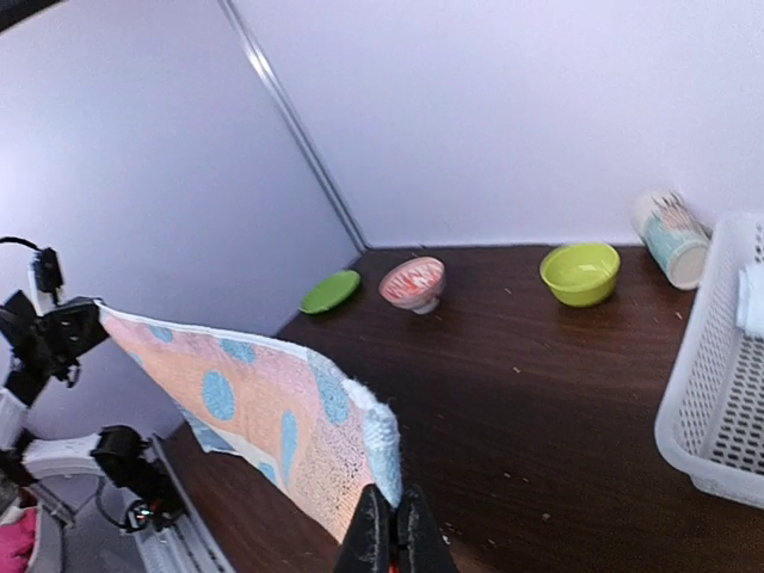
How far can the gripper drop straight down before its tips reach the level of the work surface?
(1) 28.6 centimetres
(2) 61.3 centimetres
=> 1
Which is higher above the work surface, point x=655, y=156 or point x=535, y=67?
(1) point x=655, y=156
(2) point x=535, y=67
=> 2
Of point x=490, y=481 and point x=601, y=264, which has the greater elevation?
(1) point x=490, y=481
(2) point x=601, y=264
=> 2
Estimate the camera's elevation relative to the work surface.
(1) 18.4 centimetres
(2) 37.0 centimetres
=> 2
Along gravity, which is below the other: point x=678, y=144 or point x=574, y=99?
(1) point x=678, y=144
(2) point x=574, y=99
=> 1
